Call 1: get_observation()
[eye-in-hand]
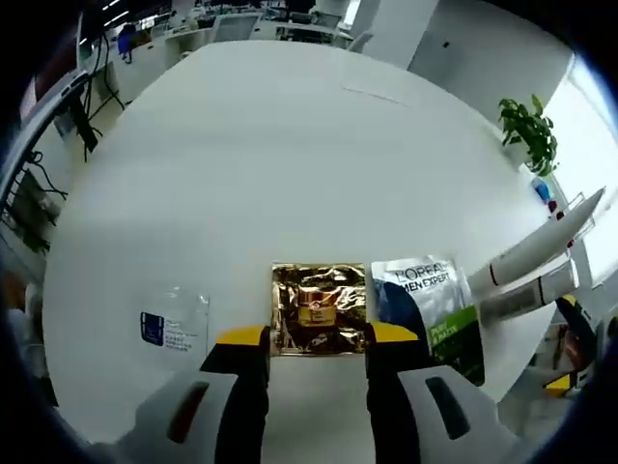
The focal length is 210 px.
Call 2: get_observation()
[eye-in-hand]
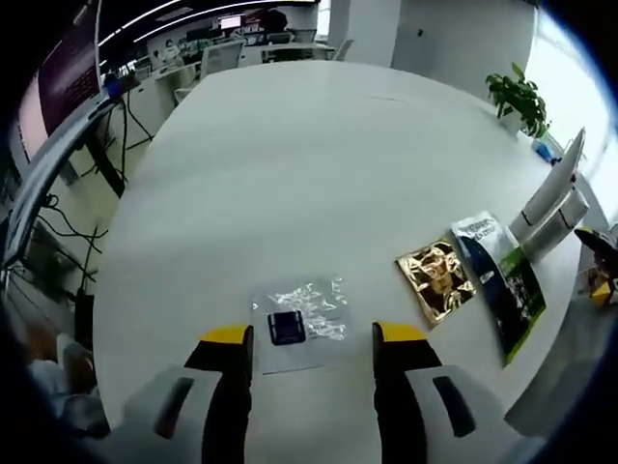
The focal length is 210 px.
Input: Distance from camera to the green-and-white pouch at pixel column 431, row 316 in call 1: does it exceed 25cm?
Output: No.
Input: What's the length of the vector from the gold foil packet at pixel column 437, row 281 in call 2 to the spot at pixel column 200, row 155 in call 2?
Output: The estimated distance from the spot at pixel column 200, row 155 in call 2 to the gold foil packet at pixel column 437, row 281 in call 2 is 31.3cm.
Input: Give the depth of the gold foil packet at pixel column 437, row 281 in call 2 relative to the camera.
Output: The gold foil packet at pixel column 437, row 281 in call 2 appears at a camera distance of 14.6cm.
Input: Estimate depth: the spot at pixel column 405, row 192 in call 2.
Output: Along the camera's viewing axis, the spot at pixel column 405, row 192 in call 2 is 20.4cm out.
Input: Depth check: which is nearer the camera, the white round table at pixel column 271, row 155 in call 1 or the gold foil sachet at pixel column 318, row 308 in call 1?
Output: Comparing the white round table at pixel column 271, row 155 in call 1 and the gold foil sachet at pixel column 318, row 308 in call 1, the smaller distance from the camera belongs to the gold foil sachet.
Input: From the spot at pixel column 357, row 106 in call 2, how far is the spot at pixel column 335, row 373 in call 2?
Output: The Euclidean distance from the spot at pixel column 357, row 106 in call 2 to the spot at pixel column 335, row 373 in call 2 measures 41.1cm.
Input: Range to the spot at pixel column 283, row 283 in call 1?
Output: From where the picture was taken, the spot at pixel column 283, row 283 in call 1 is about 13.9cm away.
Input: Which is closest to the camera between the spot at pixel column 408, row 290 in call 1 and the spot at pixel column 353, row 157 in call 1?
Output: Between the spot at pixel column 408, row 290 in call 1 and the spot at pixel column 353, row 157 in call 1, the one closer to the camera is the spot at pixel column 408, row 290 in call 1.
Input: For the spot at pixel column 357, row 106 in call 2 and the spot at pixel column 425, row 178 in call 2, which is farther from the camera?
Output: Looking at the spot at pixel column 357, row 106 in call 2 and the spot at pixel column 425, row 178 in call 2, the one further back is the spot at pixel column 357, row 106 in call 2.
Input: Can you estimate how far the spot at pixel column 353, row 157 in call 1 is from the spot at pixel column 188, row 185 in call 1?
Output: The Euclidean distance from the spot at pixel column 188, row 185 in call 1 to the spot at pixel column 353, row 157 in call 1 measures 18.1cm.
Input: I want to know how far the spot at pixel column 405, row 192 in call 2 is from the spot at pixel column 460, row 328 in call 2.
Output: The distance of the spot at pixel column 405, row 192 in call 2 from the spot at pixel column 460, row 328 in call 2 is about 14.7cm.
